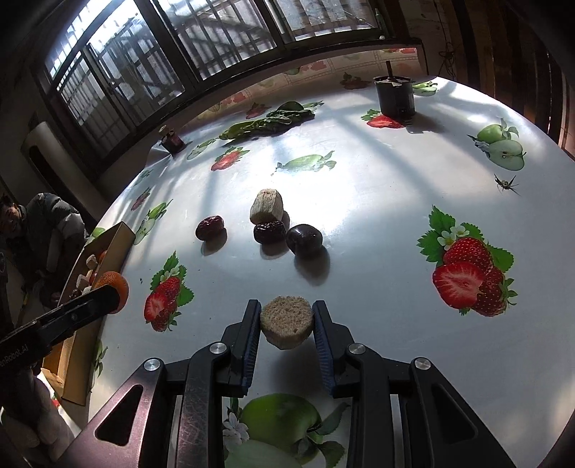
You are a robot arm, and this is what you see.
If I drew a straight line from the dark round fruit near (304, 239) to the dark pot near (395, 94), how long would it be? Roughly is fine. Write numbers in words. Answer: Twenty-seven centimetres.
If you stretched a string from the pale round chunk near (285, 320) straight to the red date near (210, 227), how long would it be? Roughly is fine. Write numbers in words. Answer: Fourteen centimetres.
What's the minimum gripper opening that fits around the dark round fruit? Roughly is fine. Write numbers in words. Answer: Three centimetres.
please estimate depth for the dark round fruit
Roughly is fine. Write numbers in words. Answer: Fifteen centimetres.
